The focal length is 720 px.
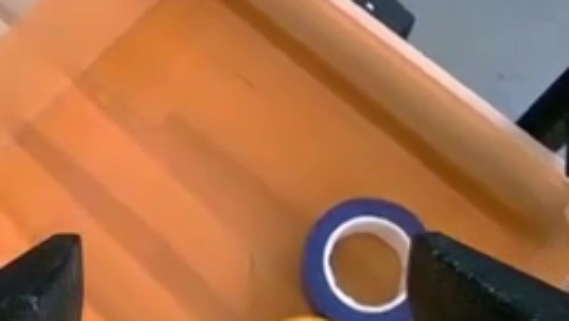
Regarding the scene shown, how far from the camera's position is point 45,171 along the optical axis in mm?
371

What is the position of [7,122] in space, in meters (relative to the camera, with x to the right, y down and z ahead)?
(-0.146, -0.020, 0.363)

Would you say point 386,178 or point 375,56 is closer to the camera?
point 375,56

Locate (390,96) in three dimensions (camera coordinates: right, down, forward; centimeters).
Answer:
(5.1, -3.2, 36.6)

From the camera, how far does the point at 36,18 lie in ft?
1.08

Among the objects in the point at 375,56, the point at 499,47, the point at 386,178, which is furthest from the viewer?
the point at 499,47

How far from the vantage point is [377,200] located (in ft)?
1.16

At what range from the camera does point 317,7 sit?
0.35 meters

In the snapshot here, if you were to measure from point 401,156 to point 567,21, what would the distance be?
1.14m

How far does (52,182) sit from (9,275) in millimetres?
297

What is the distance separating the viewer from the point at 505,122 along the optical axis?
0.34 metres

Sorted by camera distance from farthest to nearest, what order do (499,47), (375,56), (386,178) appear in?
(499,47), (386,178), (375,56)

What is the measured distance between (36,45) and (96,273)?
0.387 ft

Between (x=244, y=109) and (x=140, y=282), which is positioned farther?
(x=244, y=109)

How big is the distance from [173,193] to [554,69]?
1.13 m

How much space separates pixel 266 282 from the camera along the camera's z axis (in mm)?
359

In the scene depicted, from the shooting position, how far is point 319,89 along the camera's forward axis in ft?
1.27

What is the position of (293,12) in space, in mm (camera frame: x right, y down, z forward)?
(4, -76, 368)

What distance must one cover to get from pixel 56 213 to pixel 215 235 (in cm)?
8.4

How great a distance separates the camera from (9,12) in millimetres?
401

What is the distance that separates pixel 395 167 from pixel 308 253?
0.07 metres

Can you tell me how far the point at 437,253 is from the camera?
0.330 ft

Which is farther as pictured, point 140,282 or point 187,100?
point 187,100
